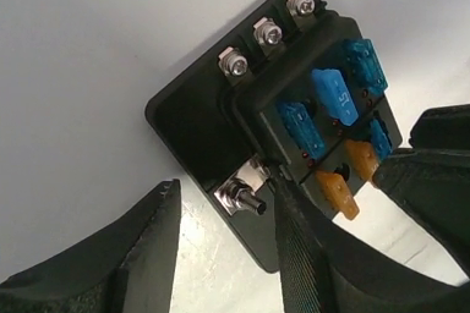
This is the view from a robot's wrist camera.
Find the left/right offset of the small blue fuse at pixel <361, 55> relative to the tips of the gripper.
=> 4.7 cm to the right
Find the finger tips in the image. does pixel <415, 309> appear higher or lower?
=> lower
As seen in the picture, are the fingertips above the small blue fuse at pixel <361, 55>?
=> no
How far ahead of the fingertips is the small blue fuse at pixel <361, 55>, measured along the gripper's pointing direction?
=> 2.9 cm
